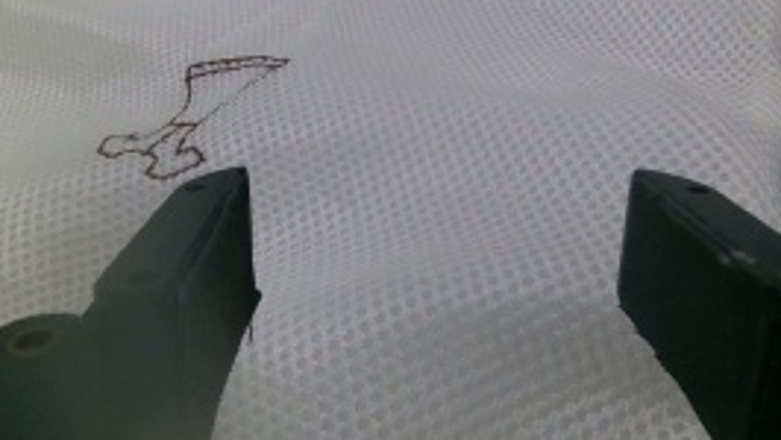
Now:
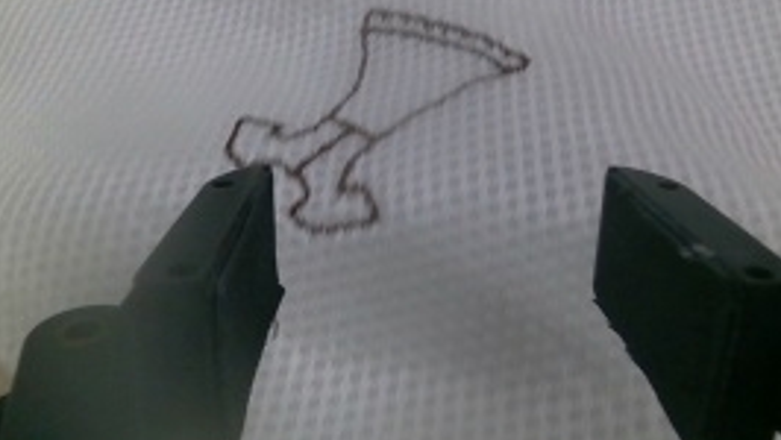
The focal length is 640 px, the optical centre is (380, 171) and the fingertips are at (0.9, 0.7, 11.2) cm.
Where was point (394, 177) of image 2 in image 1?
[211, 138]
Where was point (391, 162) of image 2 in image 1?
[208, 132]
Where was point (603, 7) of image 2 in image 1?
[344, 33]
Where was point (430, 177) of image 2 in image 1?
[234, 134]
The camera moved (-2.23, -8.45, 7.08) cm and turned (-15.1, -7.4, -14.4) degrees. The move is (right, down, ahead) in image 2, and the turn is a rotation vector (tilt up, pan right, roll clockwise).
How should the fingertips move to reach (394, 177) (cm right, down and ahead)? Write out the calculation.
Match in image 1: (211, 138)
Lens distortion: small
Without the rotation = (211, 138) rotated by (15.1, 7.4, 14.4) degrees = (325, -66)
Parallax in y = -66 - 177 = -243 px
Pixels from centre = -66 - 171 = -237 px
Depth = (focal length · move down - pixels from centre · move ahead) / parallax = (640 · (-8.45) - (-237) · 7.08) / (-243) = (-5408 - (-1677.96)) / (-243) = -3730.04 / (-243) = 15.3 cm
Right of the camera = (x - centre x) · depth / focal length = (394 - 380) · 15.3 / 640 = 0.3 cm
Down from the camera = (y - centre y) · depth / focal length = (177 - 171) · 15.3 / 640 = 0.1 cm
Offset = (right, down, depth) - fingertips = (0.3, 0.1, 15.3) - (0.9, 0.7, 11.2) = (-0.6, -0.6, 4.1) cm
Would closing now pinch that exact spot? no
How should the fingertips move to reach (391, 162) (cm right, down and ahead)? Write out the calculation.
Match in image 1: (208, 132)
Lens distortion: small
Without the rotation = (208, 132) rotated by (15.1, 7.4, 14.4) degrees = (323, -73)
Parallax in y = -73 - 162 = -235 px
Pixels from centre = -73 - 171 = -244 px
Depth = (focal length · move down - pixels from centre · move ahead) / parallax = (640 · (-8.45) - (-244) · 7.08) / (-235) = (-5408 - (-1727.52)) / (-235) = -3680.48 / (-235) = 15.7 cm
Right of the camera = (x - centre x) · depth / focal length = (391 - 380) · 15.7 / 640 = 0.3 cm
Down from the camera = (y - centre y) · depth / focal length = (162 - 171) · 15.7 / 640 = -0.2 cm
Offset = (right, down, depth) - fingertips = (0.3, -0.2, 15.7) - (0.9, 0.7, 11.2) = (-0.6, -0.9, 4.5) cm
Would closing now pinch that exact spot? no
